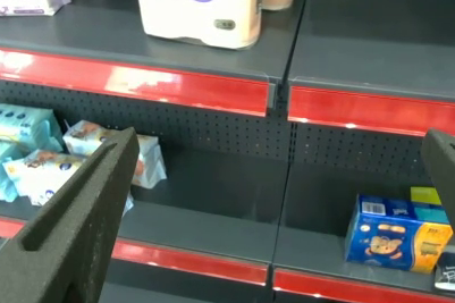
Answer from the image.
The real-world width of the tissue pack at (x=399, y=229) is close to 161 mm.
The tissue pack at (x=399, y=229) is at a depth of 611 mm.
